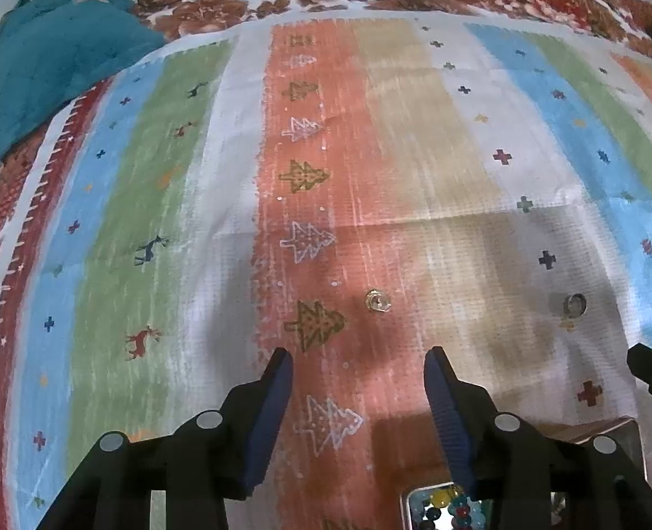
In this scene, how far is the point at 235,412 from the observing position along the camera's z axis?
84 mm

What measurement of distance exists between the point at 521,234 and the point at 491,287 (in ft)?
0.196

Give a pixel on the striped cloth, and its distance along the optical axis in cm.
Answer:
[407, 172], 29.4 cm

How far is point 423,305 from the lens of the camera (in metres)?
0.237

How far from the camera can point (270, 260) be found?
0.261m

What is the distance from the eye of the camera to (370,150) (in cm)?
31.0

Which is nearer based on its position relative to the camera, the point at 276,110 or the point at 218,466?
the point at 218,466

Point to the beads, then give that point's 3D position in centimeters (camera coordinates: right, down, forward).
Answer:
(444, 525), at (6.8, 16.0, 15.7)

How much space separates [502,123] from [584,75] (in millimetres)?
273

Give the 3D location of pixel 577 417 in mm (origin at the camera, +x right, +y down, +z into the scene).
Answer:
(177, 109, 180)

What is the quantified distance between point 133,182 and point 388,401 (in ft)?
1.083

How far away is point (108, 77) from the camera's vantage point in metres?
0.463

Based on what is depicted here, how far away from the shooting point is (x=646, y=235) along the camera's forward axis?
23.7 centimetres

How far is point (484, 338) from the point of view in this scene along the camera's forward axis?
22.0 centimetres

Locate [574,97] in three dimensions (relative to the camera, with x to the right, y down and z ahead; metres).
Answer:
(0.334, -0.235, 0.340)

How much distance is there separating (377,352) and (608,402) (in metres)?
0.186

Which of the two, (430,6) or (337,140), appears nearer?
(337,140)

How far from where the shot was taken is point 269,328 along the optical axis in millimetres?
235

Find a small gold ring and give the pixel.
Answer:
(376, 301)

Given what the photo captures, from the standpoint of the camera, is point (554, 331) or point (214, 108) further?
point (214, 108)
